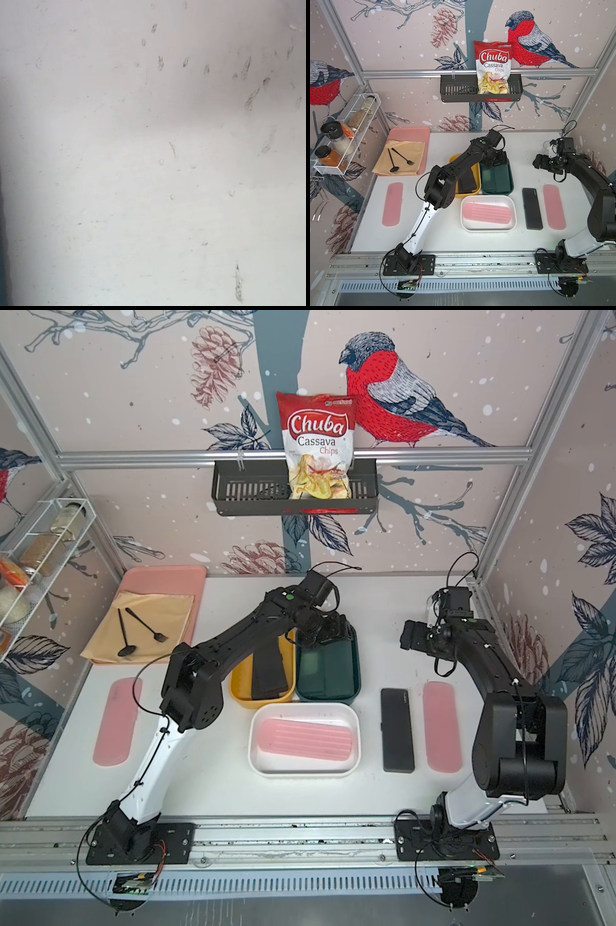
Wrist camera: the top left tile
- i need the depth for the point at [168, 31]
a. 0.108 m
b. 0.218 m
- b
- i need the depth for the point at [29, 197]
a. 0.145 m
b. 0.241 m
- b
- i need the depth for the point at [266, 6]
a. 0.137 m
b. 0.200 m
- b
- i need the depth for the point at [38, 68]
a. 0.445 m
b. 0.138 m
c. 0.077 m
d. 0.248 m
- d
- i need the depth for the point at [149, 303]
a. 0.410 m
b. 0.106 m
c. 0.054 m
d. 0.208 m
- d
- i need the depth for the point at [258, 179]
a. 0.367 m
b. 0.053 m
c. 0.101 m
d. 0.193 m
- d
